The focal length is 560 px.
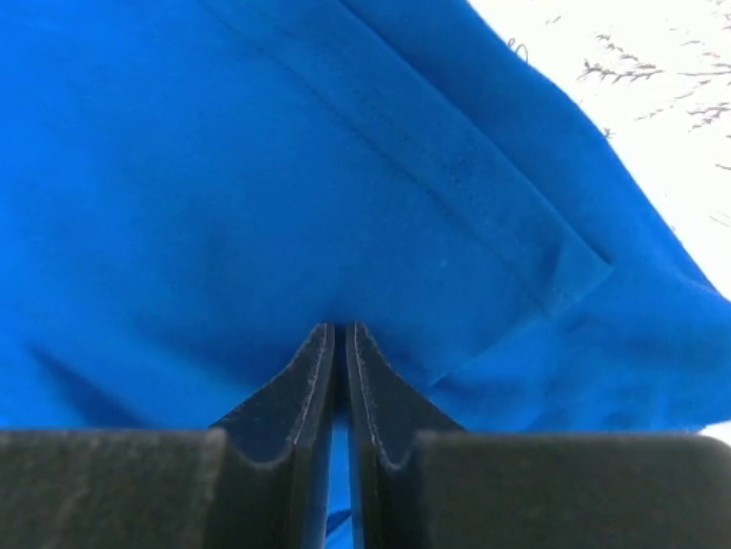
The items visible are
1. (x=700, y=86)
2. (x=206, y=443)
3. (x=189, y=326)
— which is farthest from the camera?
(x=189, y=326)

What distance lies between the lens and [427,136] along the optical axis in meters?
0.134

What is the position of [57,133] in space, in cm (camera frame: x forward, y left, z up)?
(13.3, 7.5, 3.4)

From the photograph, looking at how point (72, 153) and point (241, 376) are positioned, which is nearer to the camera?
point (72, 153)

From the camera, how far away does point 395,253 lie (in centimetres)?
14.6

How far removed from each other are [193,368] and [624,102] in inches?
5.07

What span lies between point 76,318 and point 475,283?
0.350 ft

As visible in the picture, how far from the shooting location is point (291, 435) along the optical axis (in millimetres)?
77

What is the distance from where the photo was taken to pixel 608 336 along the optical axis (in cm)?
15.2

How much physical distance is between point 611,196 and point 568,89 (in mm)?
28

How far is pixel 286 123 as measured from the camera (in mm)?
135

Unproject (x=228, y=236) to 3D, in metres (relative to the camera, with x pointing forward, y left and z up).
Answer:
(0.144, 0.035, 0.010)

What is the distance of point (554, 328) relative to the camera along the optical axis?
15.0 centimetres

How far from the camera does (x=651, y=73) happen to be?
0.421 ft

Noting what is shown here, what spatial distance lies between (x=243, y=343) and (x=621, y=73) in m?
0.115

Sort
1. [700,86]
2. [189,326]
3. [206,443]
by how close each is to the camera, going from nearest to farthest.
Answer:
[206,443] → [700,86] → [189,326]

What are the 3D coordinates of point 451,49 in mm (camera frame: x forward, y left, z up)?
(125, -19, 50)

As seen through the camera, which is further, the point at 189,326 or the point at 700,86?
the point at 189,326

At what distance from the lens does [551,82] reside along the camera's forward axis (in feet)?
0.418

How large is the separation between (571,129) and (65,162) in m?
0.123

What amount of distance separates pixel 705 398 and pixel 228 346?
0.132m

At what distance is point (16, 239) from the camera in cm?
14.1

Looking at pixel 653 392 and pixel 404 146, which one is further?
pixel 653 392
